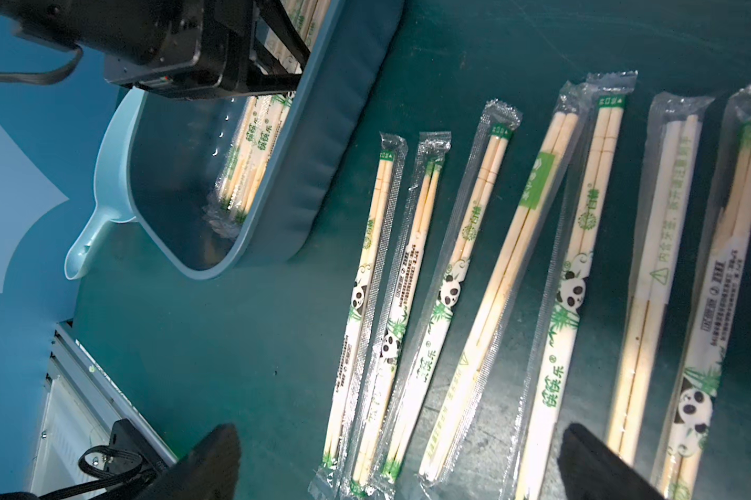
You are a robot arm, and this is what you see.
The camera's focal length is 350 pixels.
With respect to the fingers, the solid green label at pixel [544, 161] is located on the right.
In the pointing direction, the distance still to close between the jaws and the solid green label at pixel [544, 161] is 121 millimeters.
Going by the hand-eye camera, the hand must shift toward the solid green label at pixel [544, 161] up.
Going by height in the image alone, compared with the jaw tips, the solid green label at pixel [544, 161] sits higher.
